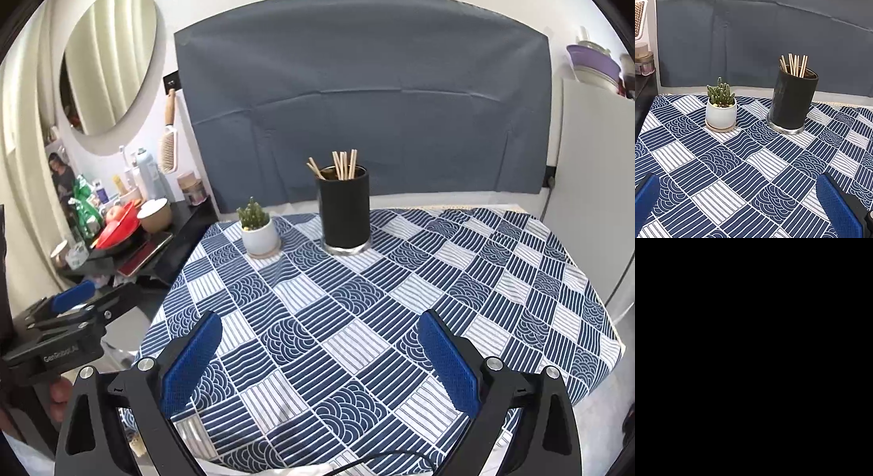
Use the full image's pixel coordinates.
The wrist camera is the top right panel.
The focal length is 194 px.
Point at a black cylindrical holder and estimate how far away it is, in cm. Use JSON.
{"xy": [791, 101], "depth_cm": 46.4}
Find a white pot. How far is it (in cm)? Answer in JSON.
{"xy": [721, 112], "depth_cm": 45.0}
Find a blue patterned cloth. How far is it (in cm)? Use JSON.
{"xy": [768, 182], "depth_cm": 37.6}
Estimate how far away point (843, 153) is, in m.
0.468
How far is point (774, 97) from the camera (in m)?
0.507
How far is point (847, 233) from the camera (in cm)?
6.7
